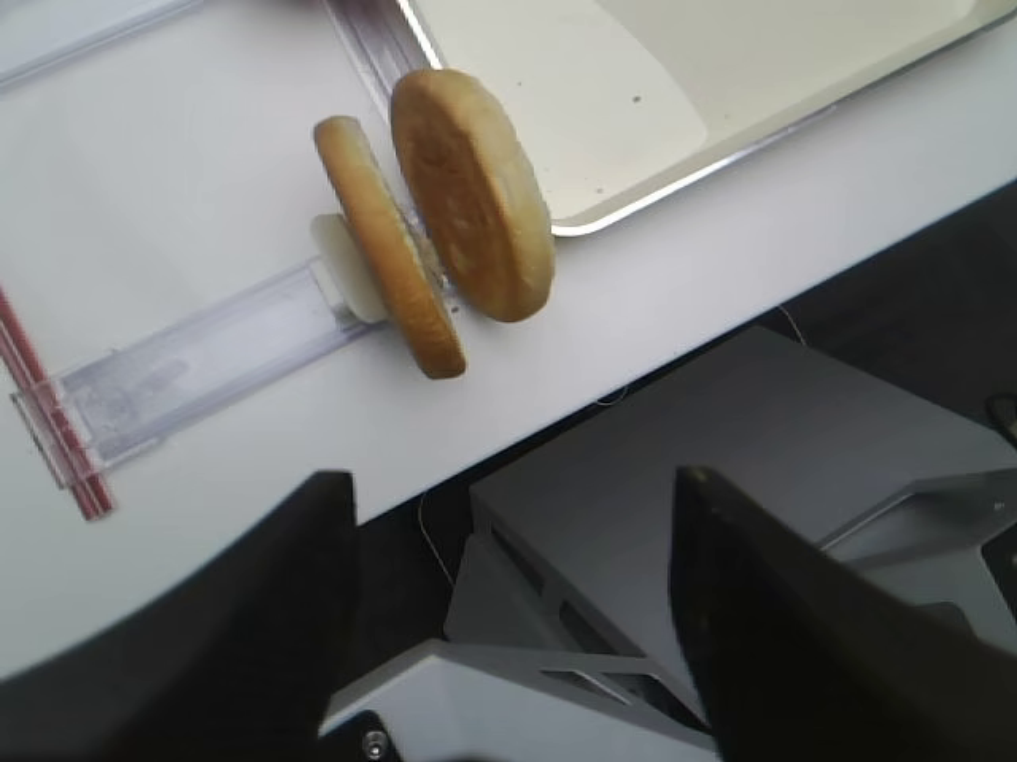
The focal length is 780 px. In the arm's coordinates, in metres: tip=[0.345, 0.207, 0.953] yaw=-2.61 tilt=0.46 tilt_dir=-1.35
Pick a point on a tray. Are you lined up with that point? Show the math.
Tray: at (630, 96)
Going straight down, the gripper lands at: (436, 442)
Offset right in the picture ≈ 0.080 m
Offset up in the picture ≈ 0.141 m
Picture right, in the arm's axes = (cos(yaw), sin(yaw)) = (cos(-2.61), sin(-2.61)) = (-0.862, -0.507)
Picture up, in the arm's axes = (-sin(yaw), cos(yaw)) = (0.507, -0.862)
Move = offset right × picture right + offset up × picture up = 0.080 × (-0.862, -0.507) + 0.141 × (0.507, -0.862) = (0.003, -0.162) m
Goal = tip + move = (0.345, 0.207) + (0.003, -0.162) = (0.348, 0.045) m
Distance to move = √(0.003² + (-0.162)²) = 0.162 m
Lined up (within 0.02 m)? 0.162 ≥ 0.02, so no
